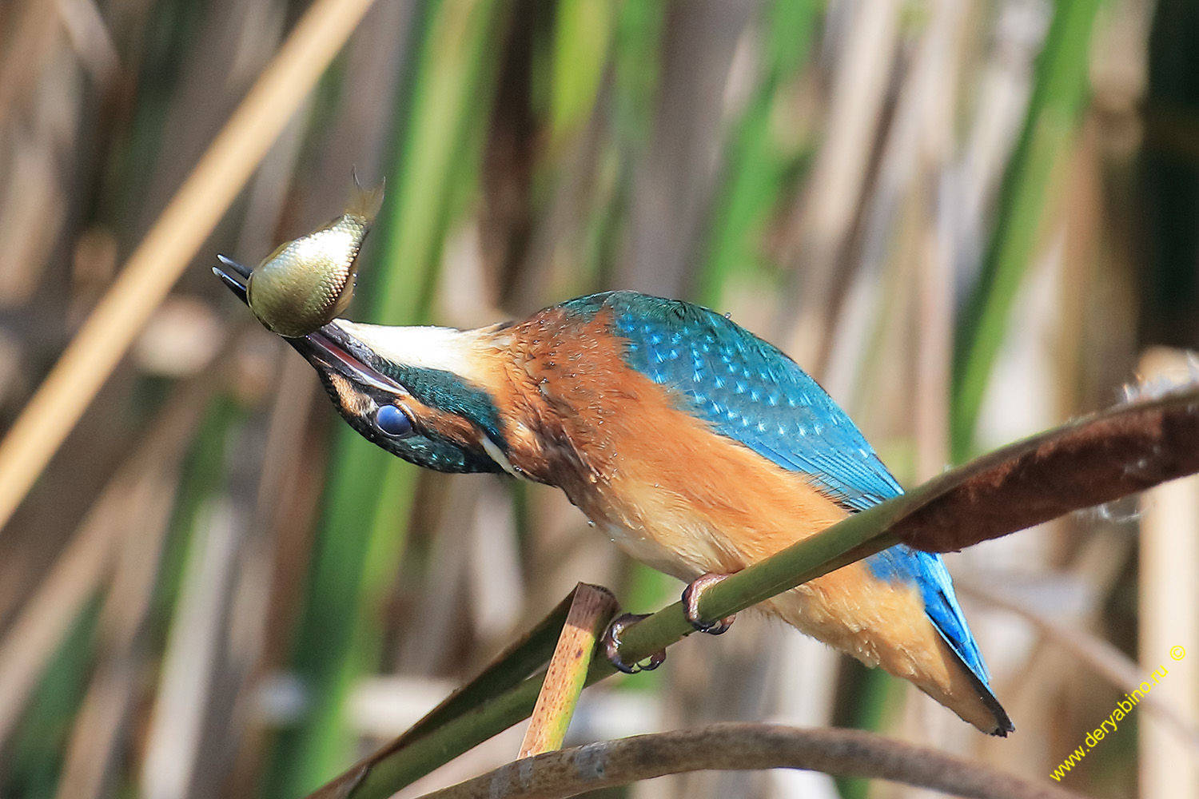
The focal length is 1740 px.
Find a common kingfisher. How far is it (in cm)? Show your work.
Location: (664, 455)
Edge pixels: (227, 264), (1006, 713)
Apparent size = √((1006 − 227)² + (713 − 264)²) = 899 px
Actual size ≈ 16.3 cm
Distance = focal length × actual size ÷ apparent size = 1740 × 16.3 ÷ 899 = 31.5 cm
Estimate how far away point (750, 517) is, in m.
0.308
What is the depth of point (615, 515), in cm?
30.7
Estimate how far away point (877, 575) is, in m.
0.313
